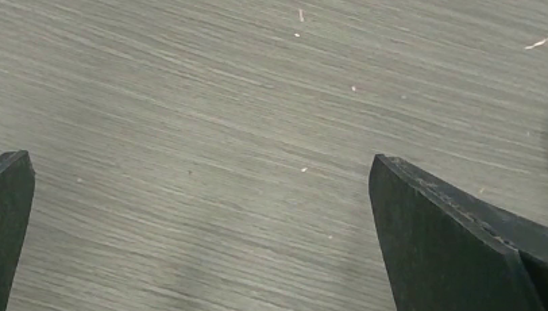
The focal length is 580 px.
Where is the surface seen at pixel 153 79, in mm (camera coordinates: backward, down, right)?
(-384, -51, -82)

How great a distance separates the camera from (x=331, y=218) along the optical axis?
0.379 metres

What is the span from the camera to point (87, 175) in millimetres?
353

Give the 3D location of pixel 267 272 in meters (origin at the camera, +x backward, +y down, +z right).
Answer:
(-0.359, 0.069, -0.005)

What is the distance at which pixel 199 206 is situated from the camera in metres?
0.362

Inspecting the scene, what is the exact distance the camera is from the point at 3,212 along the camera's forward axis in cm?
12.4

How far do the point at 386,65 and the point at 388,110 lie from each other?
1.38 inches

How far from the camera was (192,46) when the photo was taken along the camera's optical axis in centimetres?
39.8

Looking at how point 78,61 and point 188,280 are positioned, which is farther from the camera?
point 78,61

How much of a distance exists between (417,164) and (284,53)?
0.118 metres

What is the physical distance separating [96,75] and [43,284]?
0.136 meters

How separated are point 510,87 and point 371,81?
106mm

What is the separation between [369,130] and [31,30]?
24.0 cm

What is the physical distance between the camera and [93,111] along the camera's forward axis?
367 millimetres

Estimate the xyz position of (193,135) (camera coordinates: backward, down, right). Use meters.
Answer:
(-0.376, -0.013, -0.053)

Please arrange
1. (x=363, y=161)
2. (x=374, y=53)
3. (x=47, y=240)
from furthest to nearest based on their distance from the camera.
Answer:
(x=374, y=53) → (x=363, y=161) → (x=47, y=240)

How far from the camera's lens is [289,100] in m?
0.400

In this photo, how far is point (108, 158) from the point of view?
35.9 centimetres

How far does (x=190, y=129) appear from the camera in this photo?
37.8 centimetres

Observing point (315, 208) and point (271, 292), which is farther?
point (315, 208)

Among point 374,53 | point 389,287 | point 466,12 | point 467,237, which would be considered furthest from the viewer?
point 466,12

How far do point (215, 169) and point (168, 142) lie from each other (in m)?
0.035
